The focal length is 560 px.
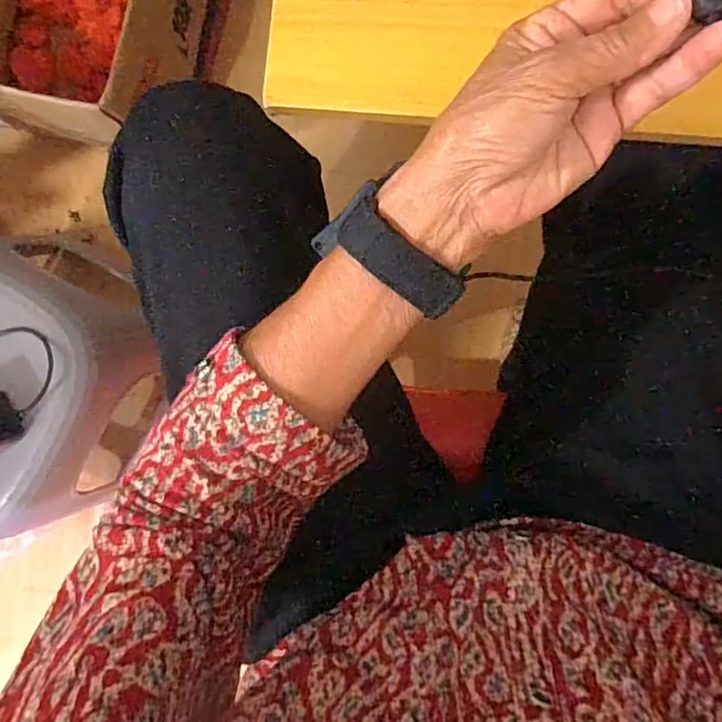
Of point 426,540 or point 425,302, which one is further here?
point 426,540

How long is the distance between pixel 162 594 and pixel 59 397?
1.130ft

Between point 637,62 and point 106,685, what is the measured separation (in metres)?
0.312

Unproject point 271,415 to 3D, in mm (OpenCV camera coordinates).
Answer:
(-44, 23, 276)

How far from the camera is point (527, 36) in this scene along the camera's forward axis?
22.6 cm

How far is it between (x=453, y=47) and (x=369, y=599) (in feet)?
1.024

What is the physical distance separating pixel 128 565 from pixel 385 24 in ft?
1.010

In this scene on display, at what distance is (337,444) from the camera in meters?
0.296

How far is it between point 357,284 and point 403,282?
22 millimetres

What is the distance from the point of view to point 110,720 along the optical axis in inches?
8.59

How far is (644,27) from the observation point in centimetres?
19.9

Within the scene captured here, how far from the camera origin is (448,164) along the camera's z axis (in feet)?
0.745

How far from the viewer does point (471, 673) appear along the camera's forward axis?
285 millimetres

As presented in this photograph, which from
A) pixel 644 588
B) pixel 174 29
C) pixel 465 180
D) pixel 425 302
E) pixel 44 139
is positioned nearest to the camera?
pixel 465 180

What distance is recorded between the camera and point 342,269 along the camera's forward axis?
0.848 feet

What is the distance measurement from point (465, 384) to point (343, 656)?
1.740 ft

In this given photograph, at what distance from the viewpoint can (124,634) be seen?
24.8cm

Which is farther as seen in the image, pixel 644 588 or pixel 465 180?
pixel 644 588

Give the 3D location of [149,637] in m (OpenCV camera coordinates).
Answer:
(-0.090, 0.112, 0.250)

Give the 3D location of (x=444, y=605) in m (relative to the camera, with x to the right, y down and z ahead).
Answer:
(0.041, 0.120, 0.308)

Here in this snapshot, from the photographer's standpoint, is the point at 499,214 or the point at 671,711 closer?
the point at 499,214

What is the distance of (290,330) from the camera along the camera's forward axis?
10.69 inches

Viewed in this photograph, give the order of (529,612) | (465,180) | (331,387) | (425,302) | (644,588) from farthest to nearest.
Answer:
(644,588), (529,612), (331,387), (425,302), (465,180)
